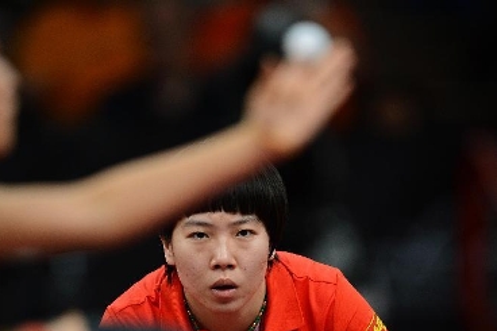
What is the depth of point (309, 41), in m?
7.203
